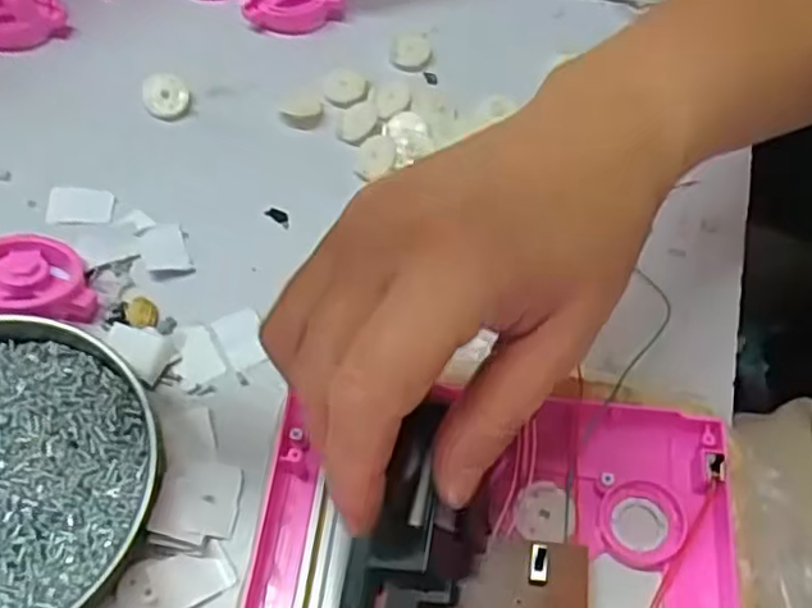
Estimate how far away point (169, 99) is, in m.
0.41
